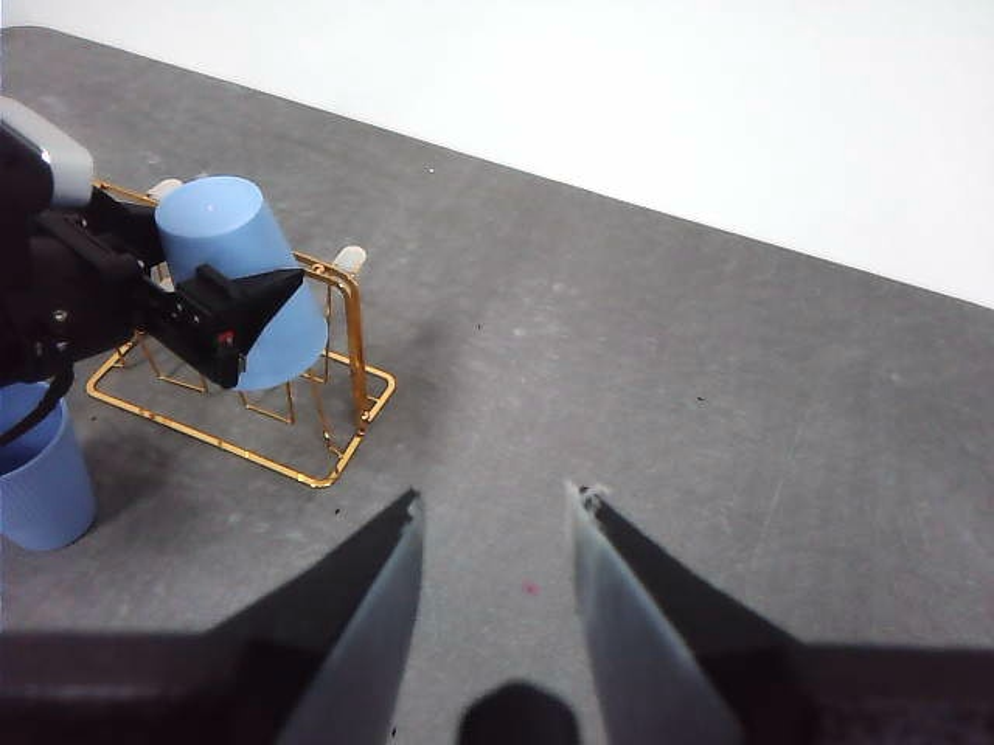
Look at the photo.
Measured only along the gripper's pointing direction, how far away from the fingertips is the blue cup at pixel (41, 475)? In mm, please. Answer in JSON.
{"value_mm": 258}
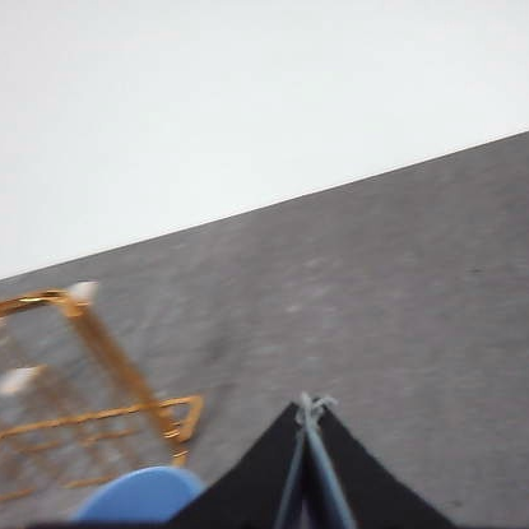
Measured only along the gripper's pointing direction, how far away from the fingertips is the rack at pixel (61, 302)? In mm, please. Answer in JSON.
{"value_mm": 235}
